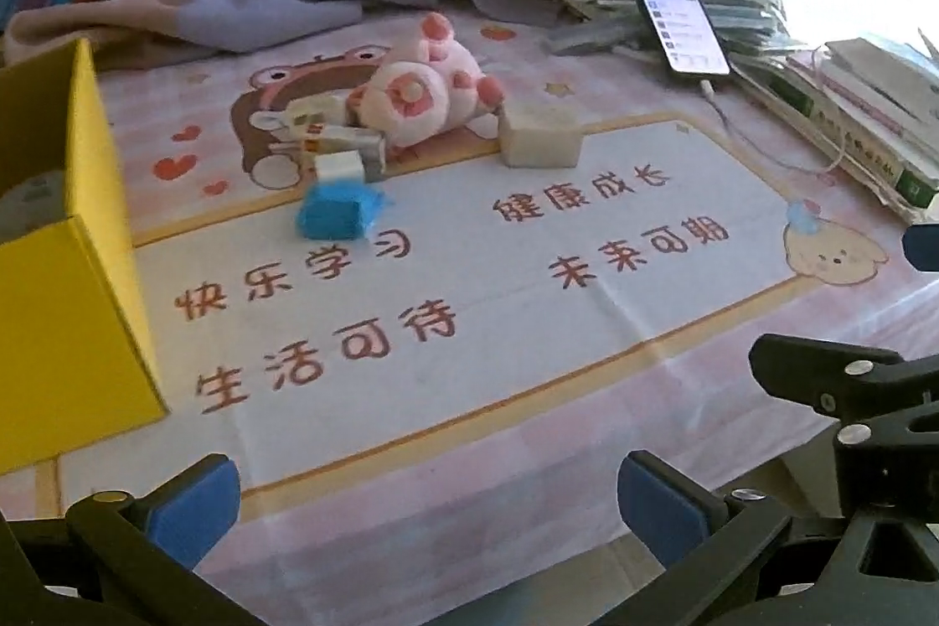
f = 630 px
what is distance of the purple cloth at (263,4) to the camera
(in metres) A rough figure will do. about 0.54 metres
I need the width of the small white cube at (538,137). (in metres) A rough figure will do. about 0.06 metres
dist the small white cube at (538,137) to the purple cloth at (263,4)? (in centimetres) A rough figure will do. about 32 centimetres
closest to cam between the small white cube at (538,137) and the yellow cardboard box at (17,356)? the yellow cardboard box
